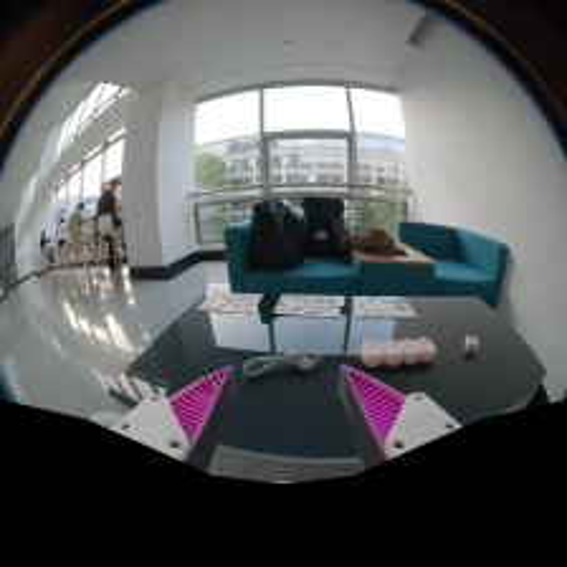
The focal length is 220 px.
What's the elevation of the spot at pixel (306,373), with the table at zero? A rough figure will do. 0 centimeters
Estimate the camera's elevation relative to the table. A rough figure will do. 34 centimeters
